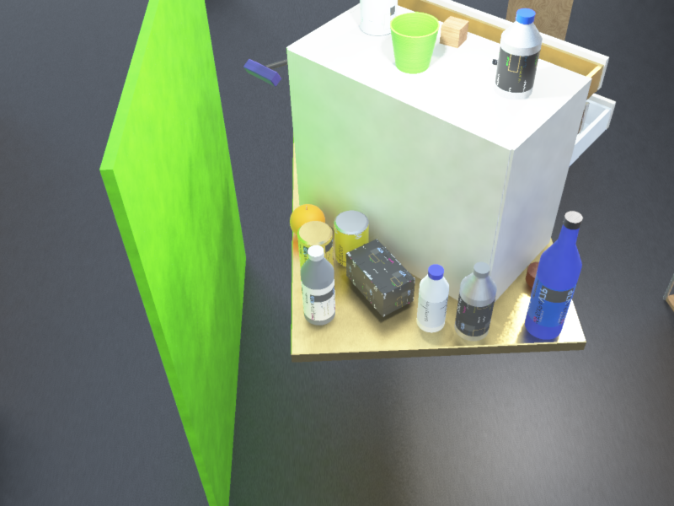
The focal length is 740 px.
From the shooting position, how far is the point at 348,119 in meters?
1.464

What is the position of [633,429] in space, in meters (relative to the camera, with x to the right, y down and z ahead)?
(0.902, 0.536, 2.251)

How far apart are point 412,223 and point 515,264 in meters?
0.235

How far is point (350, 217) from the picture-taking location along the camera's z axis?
158.9cm

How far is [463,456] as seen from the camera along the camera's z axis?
2202 mm

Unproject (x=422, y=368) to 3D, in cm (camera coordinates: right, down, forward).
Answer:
(28.0, 37.9, 242.3)

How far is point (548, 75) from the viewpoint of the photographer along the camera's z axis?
1.380 metres

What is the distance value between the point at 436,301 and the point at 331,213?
378 mm

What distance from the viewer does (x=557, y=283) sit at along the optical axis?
136.9 centimetres

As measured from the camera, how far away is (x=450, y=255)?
1495mm

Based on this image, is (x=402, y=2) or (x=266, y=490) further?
(x=266, y=490)

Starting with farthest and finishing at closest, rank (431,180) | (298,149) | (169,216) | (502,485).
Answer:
(502,485)
(298,149)
(169,216)
(431,180)

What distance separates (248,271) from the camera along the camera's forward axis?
274.1 centimetres

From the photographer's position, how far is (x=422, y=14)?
1.383 m

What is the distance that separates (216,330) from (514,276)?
85.4 centimetres

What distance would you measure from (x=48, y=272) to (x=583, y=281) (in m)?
1.965

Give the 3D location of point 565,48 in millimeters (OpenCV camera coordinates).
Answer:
(457, -408, 1481)

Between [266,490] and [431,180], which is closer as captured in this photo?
[431,180]

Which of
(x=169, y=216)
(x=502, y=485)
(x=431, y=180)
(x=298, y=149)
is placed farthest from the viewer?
(x=502, y=485)

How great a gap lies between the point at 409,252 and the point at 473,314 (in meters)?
0.221

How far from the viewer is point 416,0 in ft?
5.421

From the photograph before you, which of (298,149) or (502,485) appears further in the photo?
(502,485)

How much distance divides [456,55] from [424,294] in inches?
18.42
